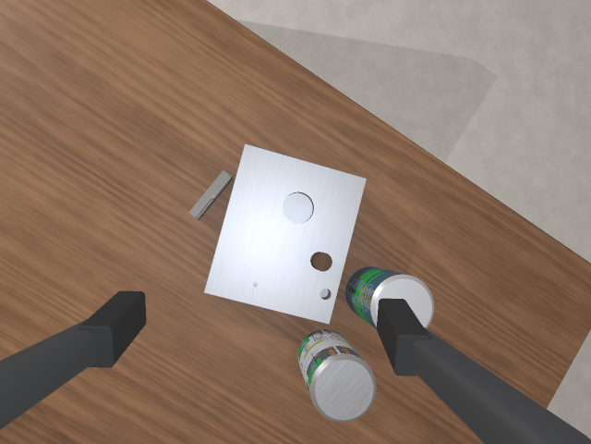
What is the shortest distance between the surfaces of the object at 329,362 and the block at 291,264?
~0.015 metres

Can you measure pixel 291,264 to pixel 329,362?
~0.121 metres

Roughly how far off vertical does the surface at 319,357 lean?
~0 deg

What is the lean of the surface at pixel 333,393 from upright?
~90 deg

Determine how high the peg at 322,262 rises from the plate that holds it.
~0.026 metres

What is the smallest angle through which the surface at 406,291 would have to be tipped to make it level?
~0 deg

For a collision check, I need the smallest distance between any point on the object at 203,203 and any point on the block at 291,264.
~0.006 metres

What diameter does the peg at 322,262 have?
~0.021 metres

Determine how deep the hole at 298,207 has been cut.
~0.010 metres

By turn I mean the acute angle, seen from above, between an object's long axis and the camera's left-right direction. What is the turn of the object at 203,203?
~52 deg

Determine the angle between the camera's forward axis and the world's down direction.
~6 deg

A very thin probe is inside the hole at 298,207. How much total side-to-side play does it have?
~0.037 metres

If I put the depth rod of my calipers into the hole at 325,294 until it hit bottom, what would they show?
~0.019 metres

